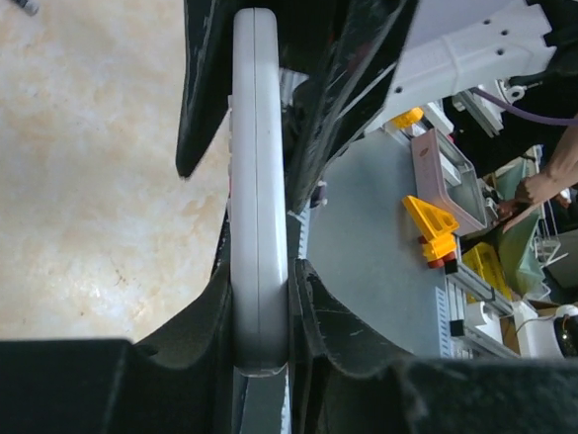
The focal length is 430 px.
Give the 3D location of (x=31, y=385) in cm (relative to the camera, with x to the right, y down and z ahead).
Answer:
(-1.9, 1.3, 3.1)

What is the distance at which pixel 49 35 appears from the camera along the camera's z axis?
1.311 feet

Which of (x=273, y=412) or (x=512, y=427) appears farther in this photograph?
(x=273, y=412)

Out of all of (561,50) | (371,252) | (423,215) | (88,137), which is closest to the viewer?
(88,137)

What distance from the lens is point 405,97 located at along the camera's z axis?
0.458 metres

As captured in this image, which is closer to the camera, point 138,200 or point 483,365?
point 483,365

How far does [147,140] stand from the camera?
0.445 metres

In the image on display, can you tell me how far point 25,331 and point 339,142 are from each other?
0.892ft

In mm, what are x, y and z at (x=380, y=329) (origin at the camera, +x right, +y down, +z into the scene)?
(135, 166, 637)

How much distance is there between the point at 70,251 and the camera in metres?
0.350

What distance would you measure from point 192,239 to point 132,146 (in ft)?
0.371

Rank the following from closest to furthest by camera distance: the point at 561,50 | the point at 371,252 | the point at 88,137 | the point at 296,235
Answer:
the point at 88,137 < the point at 561,50 < the point at 296,235 < the point at 371,252

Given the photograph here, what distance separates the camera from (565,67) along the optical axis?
432 mm

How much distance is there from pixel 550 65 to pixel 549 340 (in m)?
0.698

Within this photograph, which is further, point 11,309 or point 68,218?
point 68,218

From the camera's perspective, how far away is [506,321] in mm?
989

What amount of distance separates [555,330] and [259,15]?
1.002 metres

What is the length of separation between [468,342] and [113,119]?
2.357 ft

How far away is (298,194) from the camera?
183 millimetres

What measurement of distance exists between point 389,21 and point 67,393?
165 mm

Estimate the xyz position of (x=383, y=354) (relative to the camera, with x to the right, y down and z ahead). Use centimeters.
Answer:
(1.8, 2.7, 8.4)

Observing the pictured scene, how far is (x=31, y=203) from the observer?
33.9 centimetres

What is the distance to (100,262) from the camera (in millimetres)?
365
